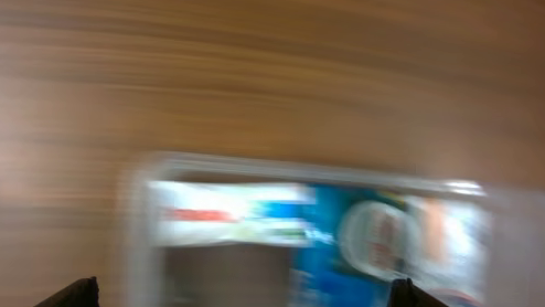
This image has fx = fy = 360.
<question>Say which is nearer to the lens: the surface at (329, 232) or the surface at (345, 160).
A: the surface at (345, 160)
B: the surface at (329, 232)</question>
<answer>B</answer>
<question>Say which is nearer to the lens: the surface at (19, 170) or the surface at (343, 49).
A: the surface at (343, 49)
B: the surface at (19, 170)</question>
<answer>B</answer>
<question>Say which is nearer to the lens: the surface at (110, 278) or the surface at (409, 88).
A: the surface at (409, 88)
B: the surface at (110, 278)</question>
<answer>B</answer>
<question>Give me the range from the camera to the surface at (40, 286).
A: 263 mm
B: 133 mm
C: 1031 mm
D: 521 mm</question>
<answer>A</answer>
